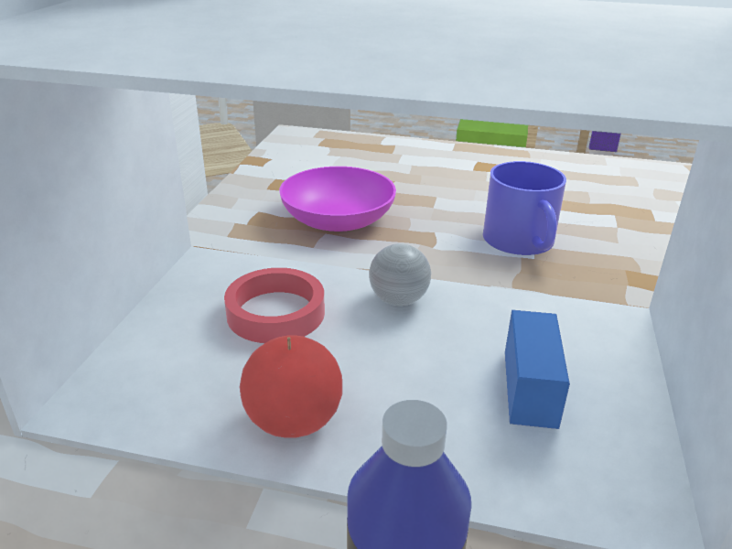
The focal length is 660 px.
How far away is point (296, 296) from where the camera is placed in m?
0.68

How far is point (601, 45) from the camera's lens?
40.6 cm

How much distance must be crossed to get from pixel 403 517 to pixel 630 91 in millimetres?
233

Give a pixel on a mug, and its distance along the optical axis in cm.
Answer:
(523, 209), 74.3 cm

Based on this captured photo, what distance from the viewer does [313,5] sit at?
0.51 m

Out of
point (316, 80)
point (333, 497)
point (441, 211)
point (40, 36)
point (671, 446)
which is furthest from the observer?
point (441, 211)

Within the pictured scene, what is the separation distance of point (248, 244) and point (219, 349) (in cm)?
20.8

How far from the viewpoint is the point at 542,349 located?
1.746 ft

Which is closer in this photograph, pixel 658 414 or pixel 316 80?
pixel 316 80

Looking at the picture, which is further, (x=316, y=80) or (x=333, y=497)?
(x=333, y=497)

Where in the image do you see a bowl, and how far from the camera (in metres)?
(338, 197), 0.882 metres

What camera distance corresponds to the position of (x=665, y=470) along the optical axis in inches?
19.37

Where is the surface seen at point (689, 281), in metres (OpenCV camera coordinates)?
(0.271, 0.006, 0.549)

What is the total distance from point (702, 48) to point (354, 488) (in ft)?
1.10

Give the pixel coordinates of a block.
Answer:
(535,370)

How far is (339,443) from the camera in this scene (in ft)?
1.68

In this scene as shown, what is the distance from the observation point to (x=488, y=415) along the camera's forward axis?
538mm

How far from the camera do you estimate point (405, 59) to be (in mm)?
370

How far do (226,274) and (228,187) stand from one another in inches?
9.68

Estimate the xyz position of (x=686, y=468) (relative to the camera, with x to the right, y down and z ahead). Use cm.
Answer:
(24.1, 14.6, 49.3)
